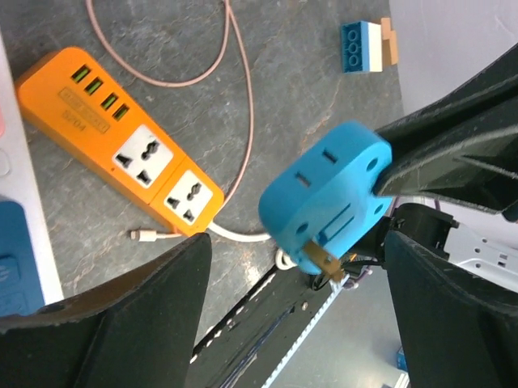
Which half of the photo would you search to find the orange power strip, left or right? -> left
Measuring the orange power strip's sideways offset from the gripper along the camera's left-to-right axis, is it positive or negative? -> negative
